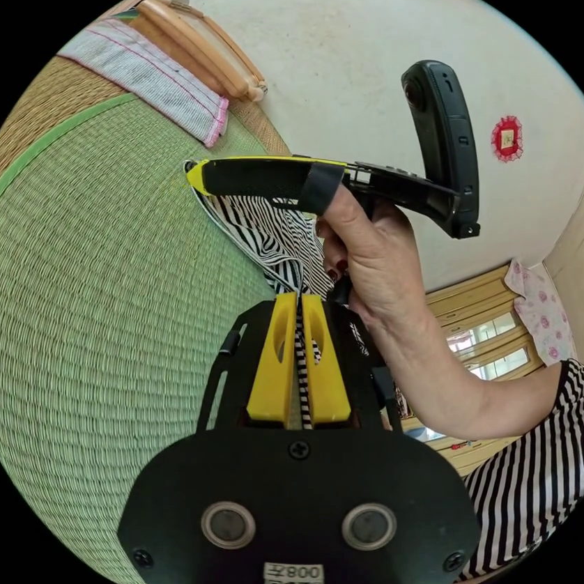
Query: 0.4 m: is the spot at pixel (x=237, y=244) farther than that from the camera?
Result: No
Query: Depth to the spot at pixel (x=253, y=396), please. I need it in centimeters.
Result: 6.6
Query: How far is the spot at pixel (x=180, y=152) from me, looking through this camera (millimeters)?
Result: 181
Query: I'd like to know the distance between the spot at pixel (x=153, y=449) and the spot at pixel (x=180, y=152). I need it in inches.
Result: 11.4
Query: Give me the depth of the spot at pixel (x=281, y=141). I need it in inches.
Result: 25.8
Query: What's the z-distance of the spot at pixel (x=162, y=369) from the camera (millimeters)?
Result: 114
